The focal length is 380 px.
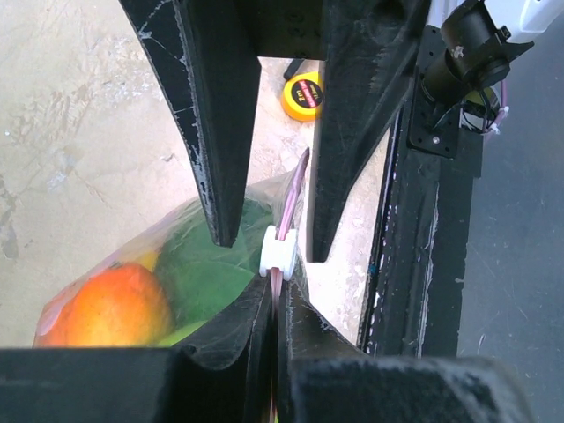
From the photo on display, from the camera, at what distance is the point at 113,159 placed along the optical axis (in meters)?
0.423

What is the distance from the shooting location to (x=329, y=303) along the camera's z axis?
0.431 metres

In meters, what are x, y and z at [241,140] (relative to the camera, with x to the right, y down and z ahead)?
(-0.014, -0.026, 0.138)

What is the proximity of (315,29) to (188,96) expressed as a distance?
0.057 metres

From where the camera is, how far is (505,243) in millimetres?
488

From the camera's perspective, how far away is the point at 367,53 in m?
0.089

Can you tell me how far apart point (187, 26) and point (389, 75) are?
0.053 metres

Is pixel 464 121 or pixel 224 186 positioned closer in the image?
pixel 224 186

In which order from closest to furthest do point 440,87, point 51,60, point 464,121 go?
point 51,60 → point 440,87 → point 464,121

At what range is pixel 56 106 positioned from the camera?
42.5cm

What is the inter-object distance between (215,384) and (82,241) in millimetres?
404

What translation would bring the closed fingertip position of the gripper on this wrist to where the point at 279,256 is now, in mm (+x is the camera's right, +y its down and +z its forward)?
(0, -11, -25)

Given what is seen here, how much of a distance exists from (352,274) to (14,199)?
36.9 cm

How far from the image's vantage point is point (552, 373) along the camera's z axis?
45.7 cm

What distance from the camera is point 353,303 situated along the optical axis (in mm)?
437

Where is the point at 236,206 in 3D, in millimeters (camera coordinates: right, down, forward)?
(-16, -2, 140)

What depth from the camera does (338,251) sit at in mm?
448

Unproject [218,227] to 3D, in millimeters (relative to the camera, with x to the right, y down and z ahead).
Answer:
(-21, 6, 130)

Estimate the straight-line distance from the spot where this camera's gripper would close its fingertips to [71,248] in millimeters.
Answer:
325

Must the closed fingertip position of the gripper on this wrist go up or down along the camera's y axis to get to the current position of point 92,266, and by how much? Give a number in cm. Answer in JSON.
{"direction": "down", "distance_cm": 3.1}

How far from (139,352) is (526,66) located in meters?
0.708

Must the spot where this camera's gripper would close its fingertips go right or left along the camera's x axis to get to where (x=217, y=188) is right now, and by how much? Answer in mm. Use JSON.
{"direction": "left", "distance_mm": 20}

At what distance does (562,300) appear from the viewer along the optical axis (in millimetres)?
484

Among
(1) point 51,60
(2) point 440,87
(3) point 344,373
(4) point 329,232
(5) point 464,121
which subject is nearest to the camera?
(3) point 344,373

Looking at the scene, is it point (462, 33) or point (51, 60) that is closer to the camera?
point (462, 33)

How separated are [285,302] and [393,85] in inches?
2.52

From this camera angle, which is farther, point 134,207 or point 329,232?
point 134,207
